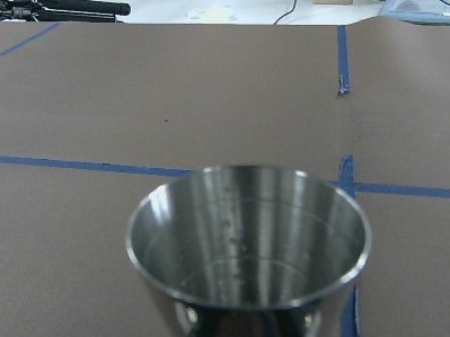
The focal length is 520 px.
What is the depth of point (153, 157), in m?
0.38
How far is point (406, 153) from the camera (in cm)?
36.7
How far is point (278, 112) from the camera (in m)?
0.45
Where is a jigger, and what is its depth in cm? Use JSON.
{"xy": [247, 255], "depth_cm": 12.8}
